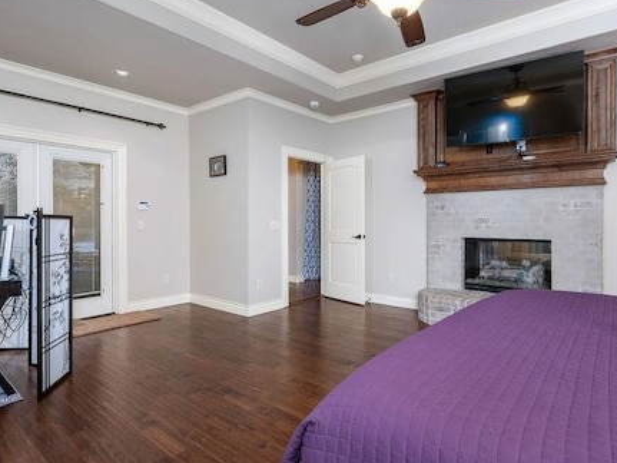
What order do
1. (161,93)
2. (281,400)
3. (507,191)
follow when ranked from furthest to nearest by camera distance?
1. (161,93)
2. (507,191)
3. (281,400)

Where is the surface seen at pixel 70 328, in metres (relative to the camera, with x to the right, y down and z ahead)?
(-1.79, 0.74, 3.03)

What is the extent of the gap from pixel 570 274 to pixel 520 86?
1.94 metres

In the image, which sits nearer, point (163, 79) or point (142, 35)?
point (142, 35)

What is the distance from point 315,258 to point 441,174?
3439mm

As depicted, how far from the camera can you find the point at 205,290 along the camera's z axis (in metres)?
5.15

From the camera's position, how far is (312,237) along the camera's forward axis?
23.6ft

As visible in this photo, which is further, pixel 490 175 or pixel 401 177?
pixel 401 177

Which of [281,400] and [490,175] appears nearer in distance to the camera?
[281,400]

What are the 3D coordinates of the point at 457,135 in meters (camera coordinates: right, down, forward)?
(1.68, -1.07, 4.02)

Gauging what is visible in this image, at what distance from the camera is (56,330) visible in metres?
2.82

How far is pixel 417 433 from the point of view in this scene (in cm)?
76

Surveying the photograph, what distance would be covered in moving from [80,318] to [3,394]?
195 cm

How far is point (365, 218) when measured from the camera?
513 cm

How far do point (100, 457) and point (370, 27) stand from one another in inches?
147

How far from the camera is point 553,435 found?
703 mm

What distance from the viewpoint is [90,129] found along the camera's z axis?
453 cm

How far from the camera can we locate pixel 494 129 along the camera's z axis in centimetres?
374

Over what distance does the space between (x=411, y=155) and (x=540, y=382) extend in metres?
4.09

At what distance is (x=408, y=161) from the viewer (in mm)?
4749

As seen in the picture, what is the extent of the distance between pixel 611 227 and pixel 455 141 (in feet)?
5.70

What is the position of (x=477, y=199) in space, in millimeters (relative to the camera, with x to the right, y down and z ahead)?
(1970, -366, 4156)

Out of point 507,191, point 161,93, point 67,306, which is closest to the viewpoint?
point 67,306
